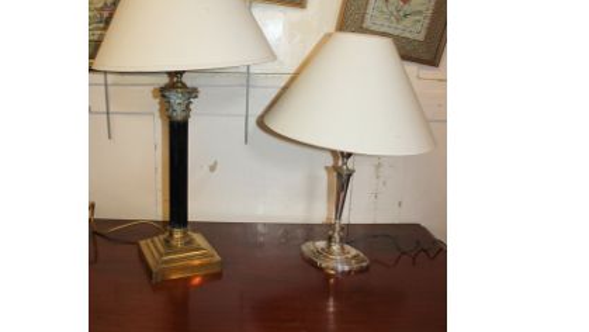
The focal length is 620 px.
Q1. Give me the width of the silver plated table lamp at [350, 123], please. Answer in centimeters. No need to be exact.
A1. 32 centimeters

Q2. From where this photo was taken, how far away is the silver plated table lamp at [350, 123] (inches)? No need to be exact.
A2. 45 inches

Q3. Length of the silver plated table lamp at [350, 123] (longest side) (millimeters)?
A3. 450 millimeters

